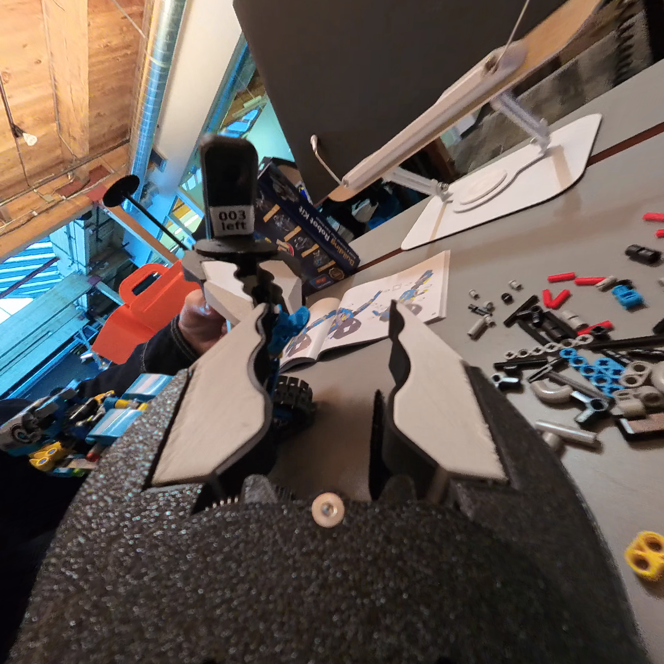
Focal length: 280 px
estimated 3D distance, point (608, 286) to point (129, 392)	1.2 feet
depth at point (421, 28)	0.8 feet
which farther the blue model at (75, 427) vs point (45, 162)	point (45, 162)
distance camera to point (223, 99)	14.2 feet
